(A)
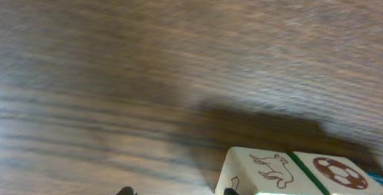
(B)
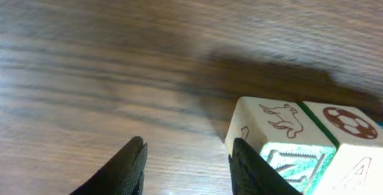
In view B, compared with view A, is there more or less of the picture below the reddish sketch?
more
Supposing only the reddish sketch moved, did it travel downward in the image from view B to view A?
yes
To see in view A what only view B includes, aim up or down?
down
